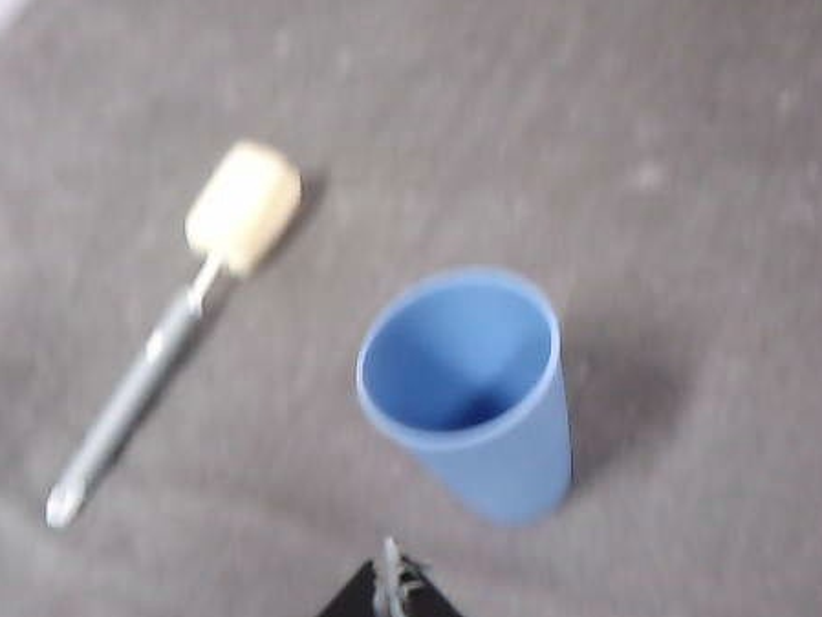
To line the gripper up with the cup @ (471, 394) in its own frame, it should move 4 cm to the right and 6 cm down.
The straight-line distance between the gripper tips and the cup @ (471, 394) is 26 cm.
